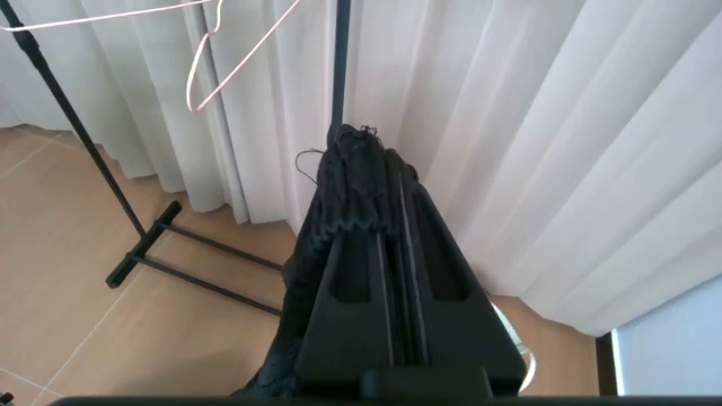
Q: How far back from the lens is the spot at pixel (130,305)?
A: Maybe 127 cm.
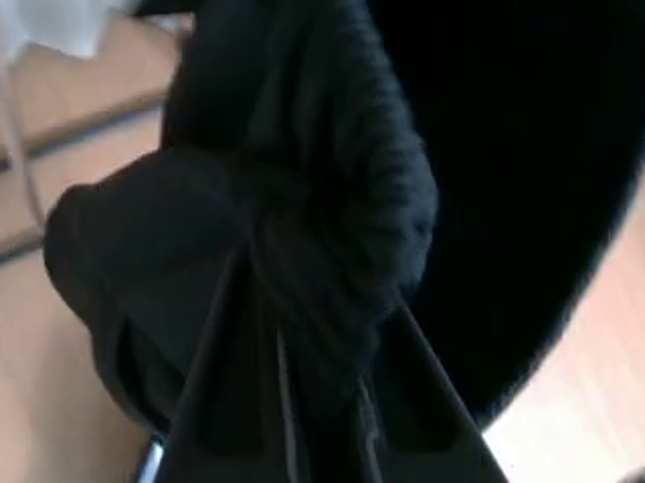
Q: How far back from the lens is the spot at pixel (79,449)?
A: Maybe 118 cm.
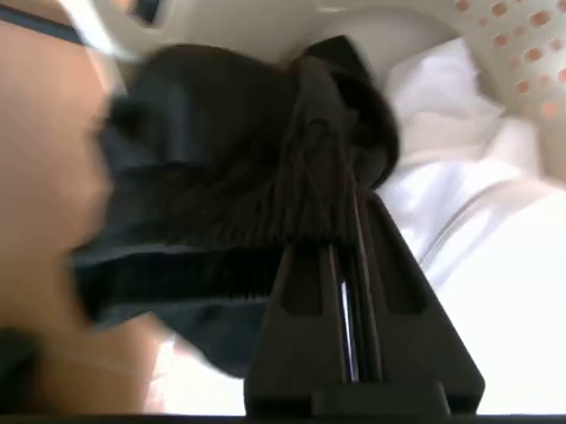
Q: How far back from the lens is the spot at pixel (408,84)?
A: Maybe 47 cm.
